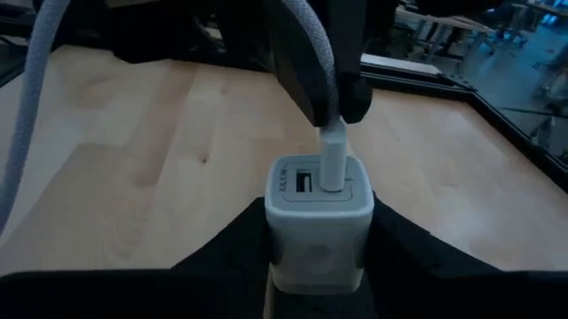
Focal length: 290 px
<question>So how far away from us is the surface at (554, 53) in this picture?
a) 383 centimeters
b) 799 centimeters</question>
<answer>a</answer>
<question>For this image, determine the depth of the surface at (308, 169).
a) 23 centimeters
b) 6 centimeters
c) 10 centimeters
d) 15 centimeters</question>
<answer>c</answer>
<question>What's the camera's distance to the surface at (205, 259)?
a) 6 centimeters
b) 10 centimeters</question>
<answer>a</answer>
